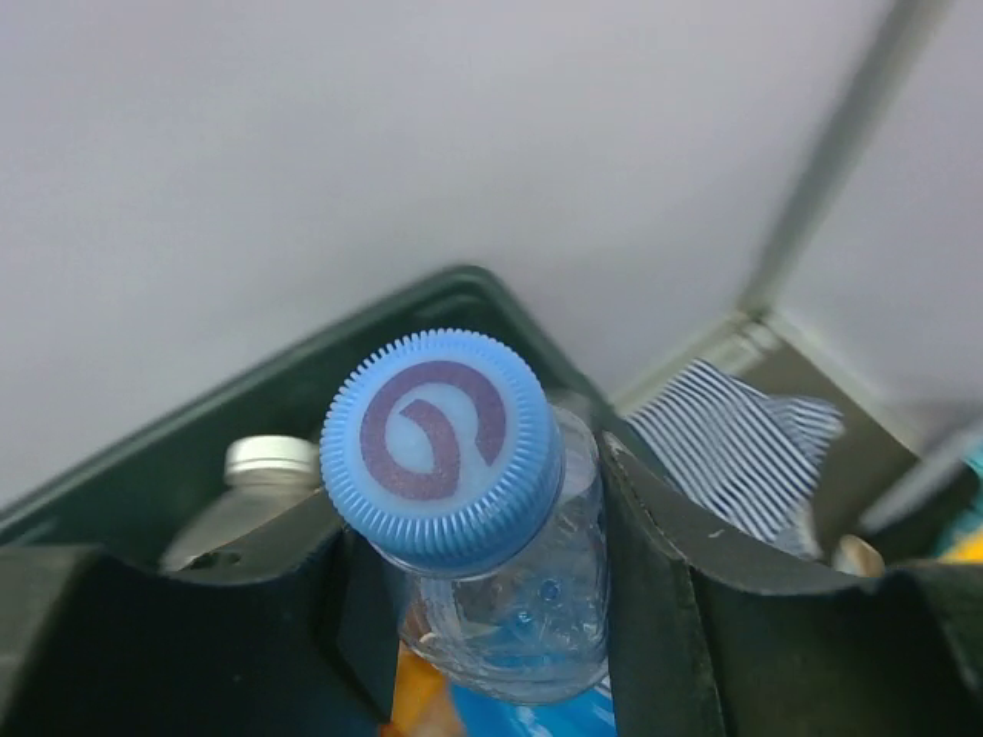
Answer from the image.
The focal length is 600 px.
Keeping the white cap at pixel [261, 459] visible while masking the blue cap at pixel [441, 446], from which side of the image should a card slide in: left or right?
right
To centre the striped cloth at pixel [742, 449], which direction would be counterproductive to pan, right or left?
left
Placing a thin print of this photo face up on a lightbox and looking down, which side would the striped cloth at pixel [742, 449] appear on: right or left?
right
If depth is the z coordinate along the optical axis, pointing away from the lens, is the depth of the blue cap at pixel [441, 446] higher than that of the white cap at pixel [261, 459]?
no
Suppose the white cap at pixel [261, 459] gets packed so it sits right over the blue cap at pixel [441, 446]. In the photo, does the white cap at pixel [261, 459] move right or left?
right
